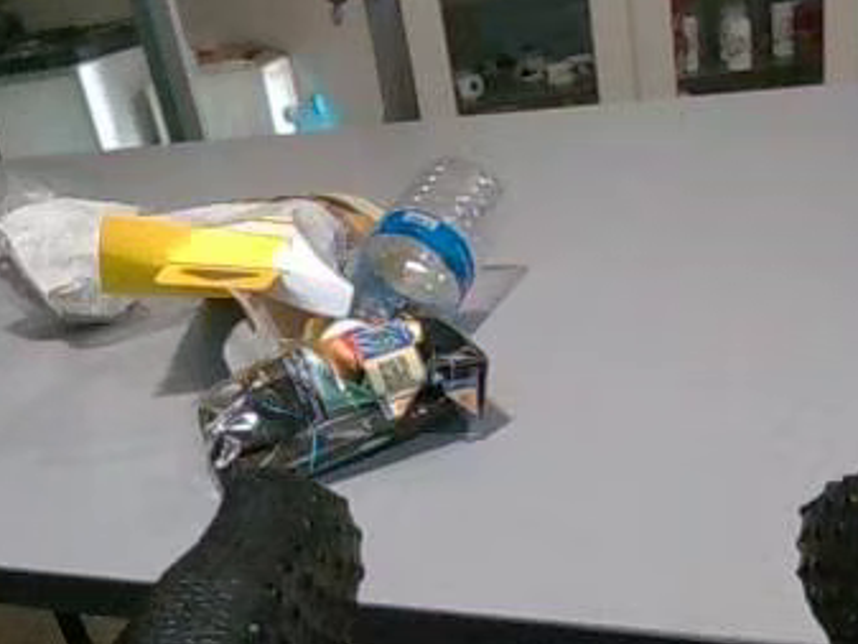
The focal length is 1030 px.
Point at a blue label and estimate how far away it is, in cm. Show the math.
Pixel: (418, 225)
Opposite edges: (387, 211), (471, 268)
Apparent size = sqrt((471 - 387)^2 + (268 - 211)^2) = 102 px
Physical size: about 4.2 cm
Distance = focal length * physical size / apparent size = 1030 * 4.2 / 102 = 42.4 cm
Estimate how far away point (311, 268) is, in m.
0.385
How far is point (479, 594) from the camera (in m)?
0.266
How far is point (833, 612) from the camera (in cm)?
10.0
